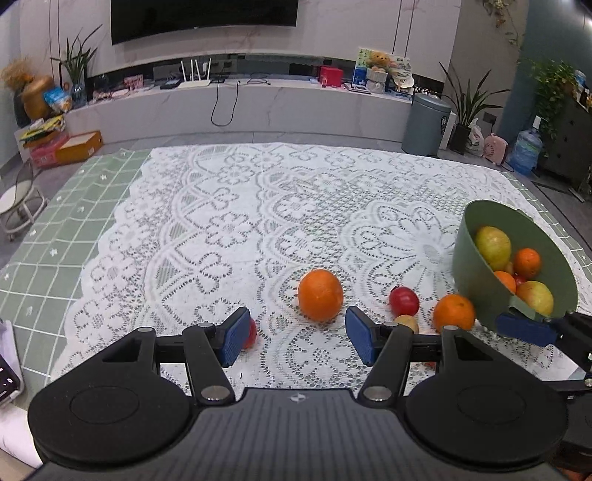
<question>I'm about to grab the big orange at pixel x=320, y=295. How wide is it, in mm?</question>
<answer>42</answer>
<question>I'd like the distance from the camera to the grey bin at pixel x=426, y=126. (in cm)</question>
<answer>146.4</answer>
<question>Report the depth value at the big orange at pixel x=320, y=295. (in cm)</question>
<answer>24.2</answer>
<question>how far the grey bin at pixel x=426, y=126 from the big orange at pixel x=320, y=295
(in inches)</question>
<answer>65.0</answer>
